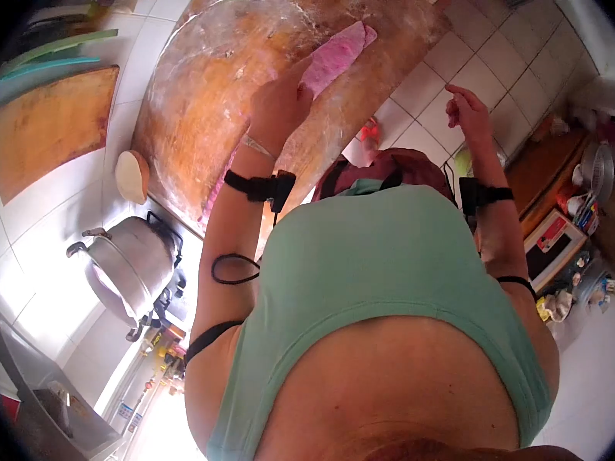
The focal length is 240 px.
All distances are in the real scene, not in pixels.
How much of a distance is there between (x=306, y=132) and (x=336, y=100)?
0.097 metres

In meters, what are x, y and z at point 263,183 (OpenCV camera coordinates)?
(-0.067, -0.071, 0.349)

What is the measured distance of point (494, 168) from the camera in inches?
12.20

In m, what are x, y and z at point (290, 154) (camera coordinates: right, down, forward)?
(-0.039, -0.169, 0.511)

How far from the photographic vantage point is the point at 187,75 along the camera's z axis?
0.449 metres

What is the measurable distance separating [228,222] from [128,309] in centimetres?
49.3

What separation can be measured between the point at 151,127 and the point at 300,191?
1.654 ft

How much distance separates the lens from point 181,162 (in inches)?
23.14

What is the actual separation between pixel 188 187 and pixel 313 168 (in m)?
0.378

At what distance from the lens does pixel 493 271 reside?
30.5 cm

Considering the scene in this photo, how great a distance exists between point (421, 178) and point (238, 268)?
0.358 m

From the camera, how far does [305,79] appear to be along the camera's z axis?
376mm

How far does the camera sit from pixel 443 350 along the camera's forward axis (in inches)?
5.47

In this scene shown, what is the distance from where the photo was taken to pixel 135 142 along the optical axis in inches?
22.89

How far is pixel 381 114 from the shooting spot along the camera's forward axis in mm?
1159

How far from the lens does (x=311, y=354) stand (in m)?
0.165

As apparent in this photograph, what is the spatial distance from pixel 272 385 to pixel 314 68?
1.575ft

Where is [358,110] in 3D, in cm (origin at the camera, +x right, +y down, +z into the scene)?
(10.1, -24.4, 42.9)
